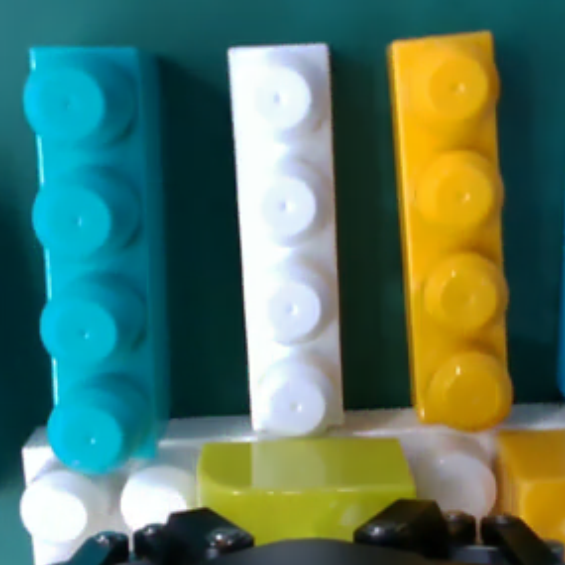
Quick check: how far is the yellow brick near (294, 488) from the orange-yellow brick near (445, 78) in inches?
5.1 inches
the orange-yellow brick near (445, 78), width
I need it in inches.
1.2 inches
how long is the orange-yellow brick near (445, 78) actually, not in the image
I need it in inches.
4.8 inches
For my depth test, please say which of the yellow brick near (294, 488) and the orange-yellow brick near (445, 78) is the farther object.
the orange-yellow brick
